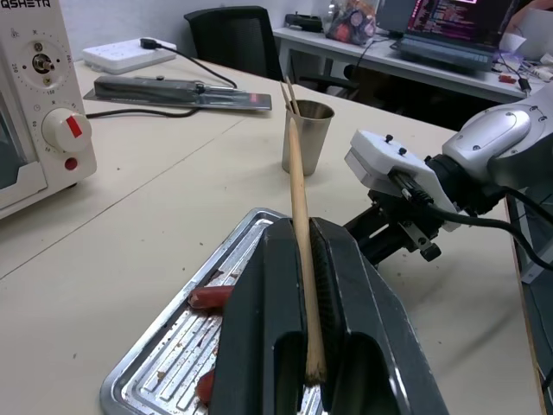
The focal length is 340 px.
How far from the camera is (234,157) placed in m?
0.480

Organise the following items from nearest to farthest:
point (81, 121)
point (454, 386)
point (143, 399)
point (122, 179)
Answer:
point (143, 399)
point (454, 386)
point (81, 121)
point (122, 179)

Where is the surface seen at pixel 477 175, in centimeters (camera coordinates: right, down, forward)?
(15.8, -2.6, 26.5)

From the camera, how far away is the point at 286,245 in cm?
7.7

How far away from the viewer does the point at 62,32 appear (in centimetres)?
28.8

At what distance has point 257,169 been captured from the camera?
18.16 inches

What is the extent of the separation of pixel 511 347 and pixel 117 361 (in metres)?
0.317

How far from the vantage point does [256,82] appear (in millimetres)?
755

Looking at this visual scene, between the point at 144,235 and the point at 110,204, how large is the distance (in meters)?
0.066

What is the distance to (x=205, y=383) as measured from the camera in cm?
21.4

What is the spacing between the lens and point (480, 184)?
0.882ft

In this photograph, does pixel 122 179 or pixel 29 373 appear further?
pixel 122 179

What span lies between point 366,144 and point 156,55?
2.167ft

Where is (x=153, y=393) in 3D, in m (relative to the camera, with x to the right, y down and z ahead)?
(-0.079, 0.119, 0.218)

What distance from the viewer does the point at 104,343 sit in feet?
0.806

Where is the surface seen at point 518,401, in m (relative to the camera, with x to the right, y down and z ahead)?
(0.181, 0.144, 0.252)

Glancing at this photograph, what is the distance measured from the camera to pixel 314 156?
1.466ft

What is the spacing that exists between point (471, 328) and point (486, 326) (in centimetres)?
1.6

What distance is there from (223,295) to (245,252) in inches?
2.86

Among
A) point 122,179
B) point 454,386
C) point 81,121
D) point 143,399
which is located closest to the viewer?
point 143,399

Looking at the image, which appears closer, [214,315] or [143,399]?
[143,399]

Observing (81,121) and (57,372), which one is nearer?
(57,372)

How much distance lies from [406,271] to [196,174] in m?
0.272
